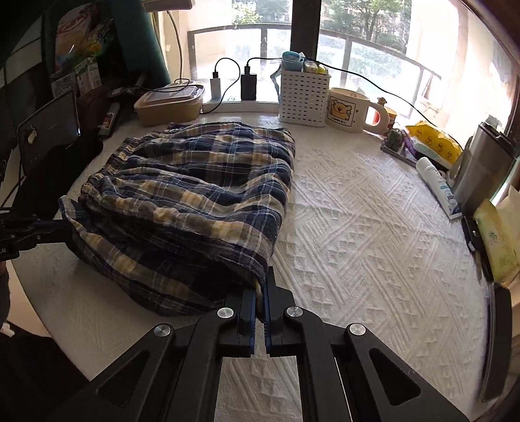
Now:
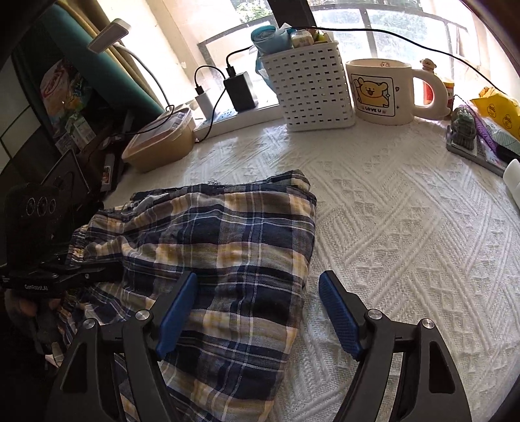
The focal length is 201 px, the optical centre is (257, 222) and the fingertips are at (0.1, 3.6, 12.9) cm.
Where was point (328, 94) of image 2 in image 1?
[314, 105]
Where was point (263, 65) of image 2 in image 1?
[280, 75]
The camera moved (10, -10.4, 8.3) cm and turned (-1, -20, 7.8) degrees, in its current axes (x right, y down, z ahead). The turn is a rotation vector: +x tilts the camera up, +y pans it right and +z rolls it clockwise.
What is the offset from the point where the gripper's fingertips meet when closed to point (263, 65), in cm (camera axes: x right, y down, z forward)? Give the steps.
In image 1: (280, 75)
Lens distortion: significant, but it mostly cancels in the depth
With the camera's turn undone = (280, 75) rotated by (1, 20, -7.8) degrees = (334, 49)
Shift in x = 334 - 263 = 71 px
Pixels from centre = 334 - 257 = 77 px
Depth = (focal length * move right - pixels from centre * move ahead) / shift = (201 * 10 - 77 * 8.3) / 71 = (2010 - 639.1) / 71 = 1370.9 / 71 = 19.3 cm
Right of the camera ≈ 0.7 cm
Down from the camera ≈ -19.6 cm
Offset = (right, down, depth) - fingertips = (0.7, -19.6, 19.3) - (0.1, 3.6, 12.9) = (0.6, -23.2, 6.4) cm
Is that point where the fingertips would close? no
